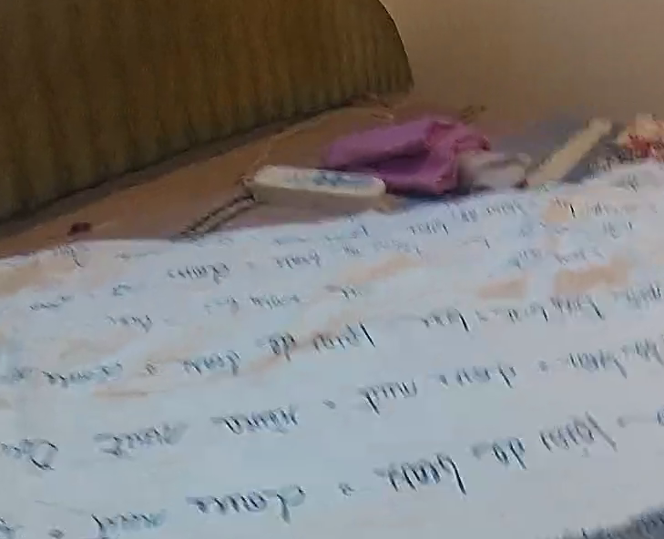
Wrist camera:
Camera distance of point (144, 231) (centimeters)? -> 85.1cm
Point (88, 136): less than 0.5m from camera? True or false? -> False
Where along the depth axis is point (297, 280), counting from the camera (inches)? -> 19.5in
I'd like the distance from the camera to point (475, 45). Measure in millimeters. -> 2013mm
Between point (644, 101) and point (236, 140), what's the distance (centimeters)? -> 121.4cm
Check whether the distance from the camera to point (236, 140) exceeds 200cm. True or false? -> False
